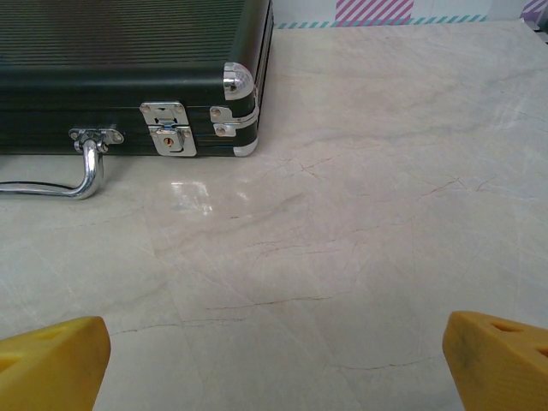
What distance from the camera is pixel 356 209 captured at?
8.06 inches

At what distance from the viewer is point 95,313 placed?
0.557ft

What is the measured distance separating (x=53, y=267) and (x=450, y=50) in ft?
1.231

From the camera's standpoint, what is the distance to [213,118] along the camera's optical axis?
0.202m

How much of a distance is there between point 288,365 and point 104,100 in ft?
0.586

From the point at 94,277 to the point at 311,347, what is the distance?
121mm

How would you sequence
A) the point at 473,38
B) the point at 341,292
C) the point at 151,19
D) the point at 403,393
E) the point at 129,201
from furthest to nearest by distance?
the point at 473,38 > the point at 151,19 > the point at 129,201 > the point at 341,292 > the point at 403,393

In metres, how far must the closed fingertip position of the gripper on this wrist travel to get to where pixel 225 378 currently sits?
0.072

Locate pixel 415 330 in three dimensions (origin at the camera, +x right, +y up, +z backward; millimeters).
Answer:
(69, -58, -157)

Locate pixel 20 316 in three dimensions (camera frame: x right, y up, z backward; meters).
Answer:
(-0.128, -0.056, -0.171)

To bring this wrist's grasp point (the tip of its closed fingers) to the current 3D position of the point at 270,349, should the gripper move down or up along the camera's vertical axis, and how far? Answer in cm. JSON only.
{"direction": "down", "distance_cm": 3.1}

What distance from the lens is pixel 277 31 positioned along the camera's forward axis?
367 mm

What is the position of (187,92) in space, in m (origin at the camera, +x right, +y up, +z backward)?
(-0.047, 0.065, -0.191)

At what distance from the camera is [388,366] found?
0.485ft

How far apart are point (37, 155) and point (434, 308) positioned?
0.280 meters

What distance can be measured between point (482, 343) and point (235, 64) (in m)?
0.174

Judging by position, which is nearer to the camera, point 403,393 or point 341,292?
point 403,393

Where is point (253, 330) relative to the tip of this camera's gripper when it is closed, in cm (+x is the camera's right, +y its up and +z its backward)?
(-0.9, -2.4, -6.8)

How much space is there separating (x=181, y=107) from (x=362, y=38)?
24.0 cm

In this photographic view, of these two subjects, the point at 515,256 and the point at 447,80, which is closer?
the point at 515,256

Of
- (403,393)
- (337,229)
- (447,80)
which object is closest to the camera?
(403,393)

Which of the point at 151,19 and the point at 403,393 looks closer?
the point at 403,393

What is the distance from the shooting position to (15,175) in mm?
235

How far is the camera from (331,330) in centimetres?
15.9

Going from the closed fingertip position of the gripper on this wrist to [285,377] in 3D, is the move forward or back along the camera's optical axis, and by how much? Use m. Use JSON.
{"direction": "forward", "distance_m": 0.054}

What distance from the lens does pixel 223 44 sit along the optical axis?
0.685 feet

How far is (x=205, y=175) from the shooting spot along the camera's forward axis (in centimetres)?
22.9
